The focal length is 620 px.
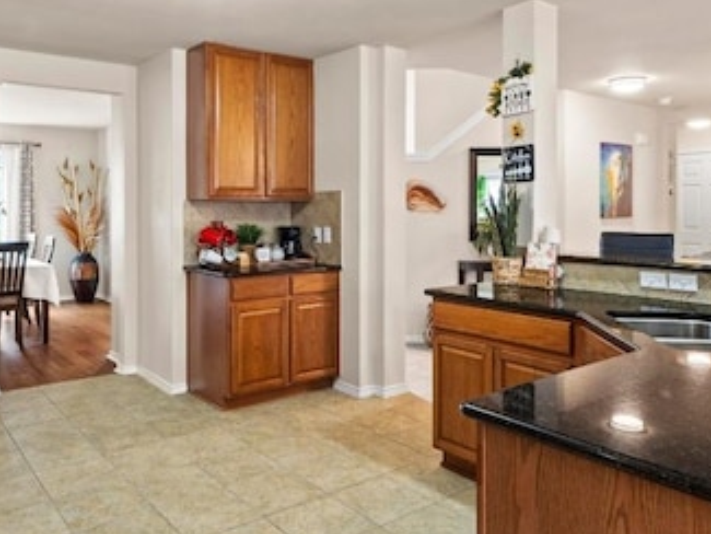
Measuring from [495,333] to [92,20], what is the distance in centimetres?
282

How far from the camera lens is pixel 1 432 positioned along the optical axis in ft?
11.4

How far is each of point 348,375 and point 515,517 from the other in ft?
10.5

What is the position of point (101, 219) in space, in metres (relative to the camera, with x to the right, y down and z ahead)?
(-3.47, -0.65, 8.09)

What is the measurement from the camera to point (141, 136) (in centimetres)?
458

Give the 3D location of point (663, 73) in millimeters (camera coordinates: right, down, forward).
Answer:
(2583, -1659, 5339)

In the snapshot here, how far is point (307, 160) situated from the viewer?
4.56 metres

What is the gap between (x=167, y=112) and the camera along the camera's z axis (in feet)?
13.8

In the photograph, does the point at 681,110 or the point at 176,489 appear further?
the point at 681,110

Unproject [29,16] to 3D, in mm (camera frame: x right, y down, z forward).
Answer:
(-1869, -1435, 3284)

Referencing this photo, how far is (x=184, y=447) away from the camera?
3360 mm

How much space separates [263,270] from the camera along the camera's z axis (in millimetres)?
4138

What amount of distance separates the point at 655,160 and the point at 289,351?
519 centimetres

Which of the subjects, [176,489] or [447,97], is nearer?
[176,489]

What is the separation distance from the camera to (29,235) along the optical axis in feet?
25.4

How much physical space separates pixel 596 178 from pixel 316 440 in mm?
4426

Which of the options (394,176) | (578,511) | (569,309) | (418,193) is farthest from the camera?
(418,193)

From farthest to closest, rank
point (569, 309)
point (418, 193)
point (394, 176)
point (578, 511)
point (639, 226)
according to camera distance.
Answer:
point (639, 226), point (418, 193), point (394, 176), point (569, 309), point (578, 511)

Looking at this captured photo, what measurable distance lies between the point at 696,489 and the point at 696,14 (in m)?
3.56

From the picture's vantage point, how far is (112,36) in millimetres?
3730

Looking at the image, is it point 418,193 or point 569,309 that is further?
point 418,193

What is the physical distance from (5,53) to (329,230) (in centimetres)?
258

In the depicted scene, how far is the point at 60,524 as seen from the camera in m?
2.54
